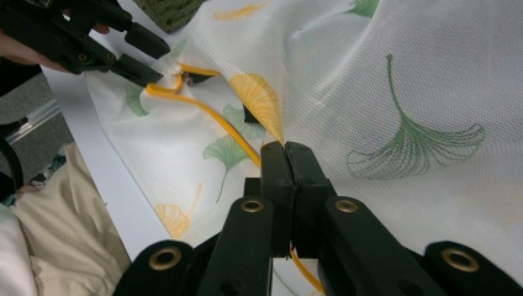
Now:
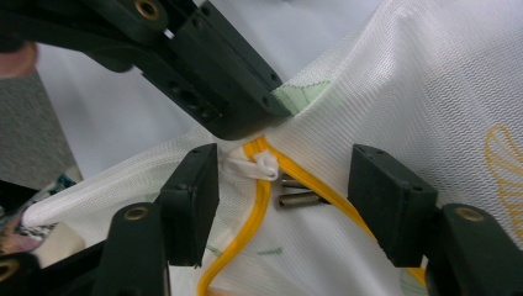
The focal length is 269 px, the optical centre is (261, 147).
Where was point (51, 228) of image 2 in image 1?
[49, 179]
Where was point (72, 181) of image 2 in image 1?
[64, 156]
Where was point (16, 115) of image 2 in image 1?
[26, 168]
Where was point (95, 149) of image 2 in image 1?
[73, 113]
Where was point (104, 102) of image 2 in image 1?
[79, 93]
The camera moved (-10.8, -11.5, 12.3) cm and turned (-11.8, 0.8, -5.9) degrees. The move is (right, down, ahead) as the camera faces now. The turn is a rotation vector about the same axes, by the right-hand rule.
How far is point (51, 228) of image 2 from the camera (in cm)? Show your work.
Match in image 1: (49, 179)
Lens distortion: small
Corrected for the turn = (49, 179) rotated by (11.8, -0.8, 5.9) degrees = (42, 101)
Disparity in y = 101 - 228 = -127 px
Pixels from centre = 101 - 147 = -46 px
Depth = (focal length * move down - pixels from centre * move ahead) / disparity = (269 * (-11.5) - (-46) * 12.3) / (-127) = (-3093.5 - (-565.8)) / (-127) = -2527.7 / (-127) = 19.9 cm
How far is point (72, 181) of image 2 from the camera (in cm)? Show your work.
Match in image 1: (64, 156)
Lens distortion: small
Corrected for the turn = (64, 156) rotated by (11.8, -0.8, 5.9) degrees = (57, 79)
Disparity in y = 79 - 181 = -102 px
Pixels from centre = 79 - 147 = -68 px
Depth = (focal length * move down - pixels from centre * move ahead) / disparity = (269 * (-11.5) - (-68) * 12.3) / (-102) = (-3093.5 - (-836.4)) / (-102) = -2257.1 / (-102) = 22.1 cm
